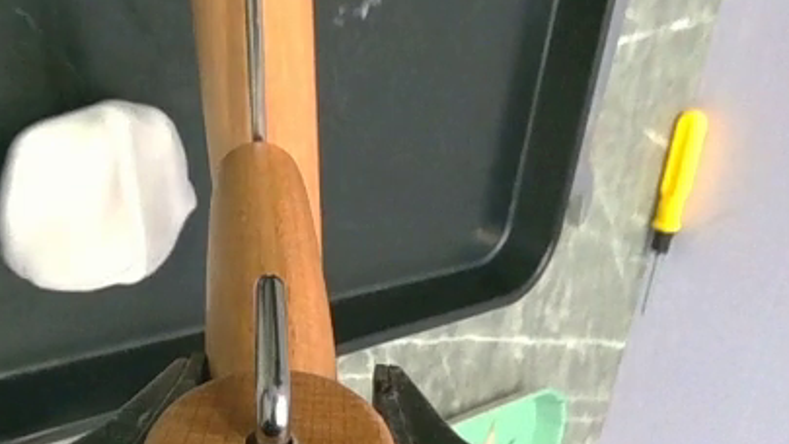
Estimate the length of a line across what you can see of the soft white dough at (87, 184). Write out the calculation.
Actual span ≈ 5.5 cm
Edge pixels: (71, 114), (112, 284)
Apparent span = √((112 − 71)² + (284 − 114)²) = 175 px
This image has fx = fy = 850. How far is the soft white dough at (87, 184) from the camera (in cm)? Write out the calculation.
Depth = focal length × actual span ÷ apparent span = 850 × 5.5 ÷ 175 = 26.7 cm
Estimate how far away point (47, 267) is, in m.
0.254
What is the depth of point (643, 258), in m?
0.612
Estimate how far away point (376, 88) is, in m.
0.357
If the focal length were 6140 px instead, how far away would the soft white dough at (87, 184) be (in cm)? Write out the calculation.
Depth = focal length × actual span ÷ apparent span = 6140 × 5.5 ÷ 175 = 193.0 cm
